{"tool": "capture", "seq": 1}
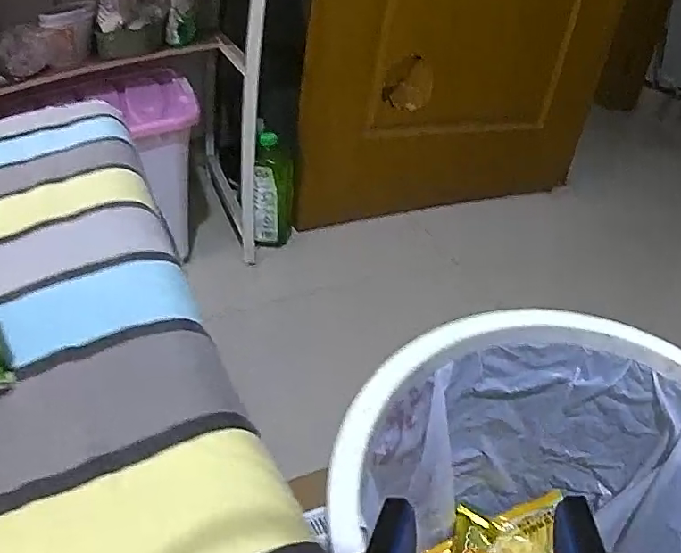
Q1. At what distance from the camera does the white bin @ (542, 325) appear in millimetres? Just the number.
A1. 280

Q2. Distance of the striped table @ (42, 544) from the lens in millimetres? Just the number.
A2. 127

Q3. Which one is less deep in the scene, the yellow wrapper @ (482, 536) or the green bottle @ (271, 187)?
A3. yellow wrapper

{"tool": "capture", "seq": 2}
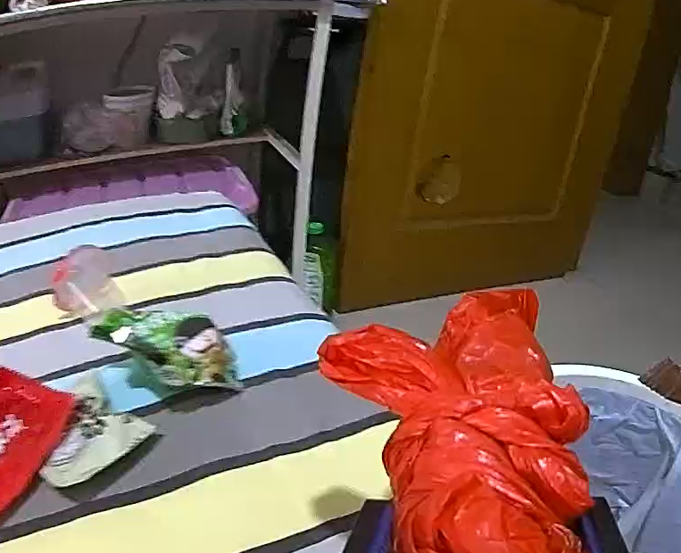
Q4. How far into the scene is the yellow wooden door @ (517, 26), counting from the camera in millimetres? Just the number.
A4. 1127

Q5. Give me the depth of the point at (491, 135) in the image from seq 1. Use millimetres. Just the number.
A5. 1276

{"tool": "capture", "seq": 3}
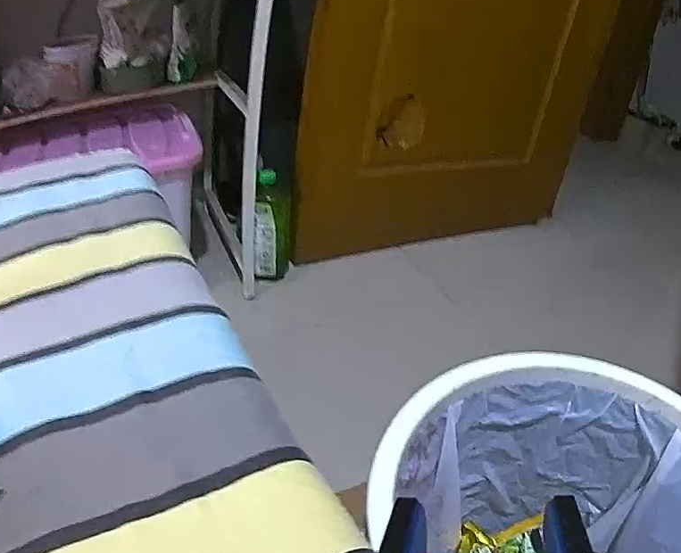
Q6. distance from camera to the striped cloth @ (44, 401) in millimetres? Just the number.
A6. 215

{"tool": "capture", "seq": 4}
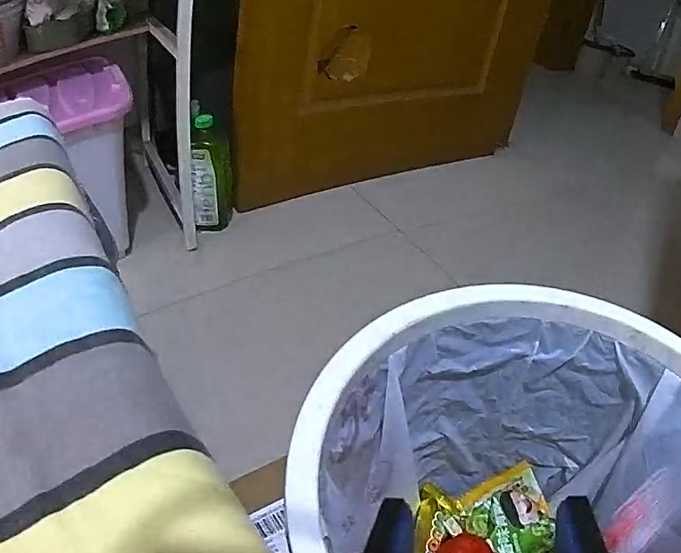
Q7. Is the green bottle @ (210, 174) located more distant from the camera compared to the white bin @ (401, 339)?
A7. Yes

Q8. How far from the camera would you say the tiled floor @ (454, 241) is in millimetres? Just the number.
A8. 1163

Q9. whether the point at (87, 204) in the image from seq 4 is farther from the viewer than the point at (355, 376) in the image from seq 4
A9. Yes

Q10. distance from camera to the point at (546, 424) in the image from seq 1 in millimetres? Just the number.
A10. 313

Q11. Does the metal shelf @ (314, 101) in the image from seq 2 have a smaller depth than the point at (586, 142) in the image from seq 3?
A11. Yes

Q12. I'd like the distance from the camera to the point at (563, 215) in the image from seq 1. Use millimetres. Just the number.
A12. 1405

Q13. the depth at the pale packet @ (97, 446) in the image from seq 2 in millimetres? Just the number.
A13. 229

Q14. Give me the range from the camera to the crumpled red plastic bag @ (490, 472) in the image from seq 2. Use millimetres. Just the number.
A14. 101

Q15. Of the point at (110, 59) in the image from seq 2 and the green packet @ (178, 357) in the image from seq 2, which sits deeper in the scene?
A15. point at (110, 59) in the image from seq 2

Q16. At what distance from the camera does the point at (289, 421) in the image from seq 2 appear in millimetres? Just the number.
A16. 266

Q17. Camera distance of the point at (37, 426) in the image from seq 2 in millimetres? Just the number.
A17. 233

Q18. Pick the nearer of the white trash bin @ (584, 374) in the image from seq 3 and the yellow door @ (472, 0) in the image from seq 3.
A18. white trash bin

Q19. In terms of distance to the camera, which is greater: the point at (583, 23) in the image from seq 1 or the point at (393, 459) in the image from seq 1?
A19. point at (583, 23) in the image from seq 1

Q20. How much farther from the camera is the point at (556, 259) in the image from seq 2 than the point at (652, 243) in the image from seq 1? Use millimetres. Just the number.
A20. 211

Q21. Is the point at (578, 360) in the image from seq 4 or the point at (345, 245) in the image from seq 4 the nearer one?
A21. point at (578, 360) in the image from seq 4

